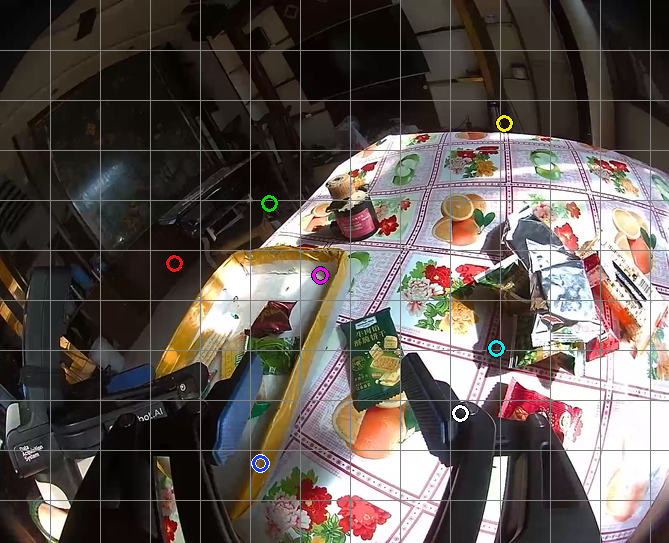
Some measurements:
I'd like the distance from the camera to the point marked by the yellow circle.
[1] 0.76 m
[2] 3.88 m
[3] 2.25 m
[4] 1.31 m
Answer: 4
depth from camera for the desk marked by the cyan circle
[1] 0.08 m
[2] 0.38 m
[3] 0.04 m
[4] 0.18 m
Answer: 4
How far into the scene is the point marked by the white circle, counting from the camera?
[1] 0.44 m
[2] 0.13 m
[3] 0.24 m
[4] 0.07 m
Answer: 4
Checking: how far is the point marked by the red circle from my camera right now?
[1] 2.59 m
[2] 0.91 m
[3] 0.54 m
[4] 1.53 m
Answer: 1
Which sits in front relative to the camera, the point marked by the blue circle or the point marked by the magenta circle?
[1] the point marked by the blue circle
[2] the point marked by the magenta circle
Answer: 1
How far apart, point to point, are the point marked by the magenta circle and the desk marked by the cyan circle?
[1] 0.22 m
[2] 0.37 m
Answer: 1
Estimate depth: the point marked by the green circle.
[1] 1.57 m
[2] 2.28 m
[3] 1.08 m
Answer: 1
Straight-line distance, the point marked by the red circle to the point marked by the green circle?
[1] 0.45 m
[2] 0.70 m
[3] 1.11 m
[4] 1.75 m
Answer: 4
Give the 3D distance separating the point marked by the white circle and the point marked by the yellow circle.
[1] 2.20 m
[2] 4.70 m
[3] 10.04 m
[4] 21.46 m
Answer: 1
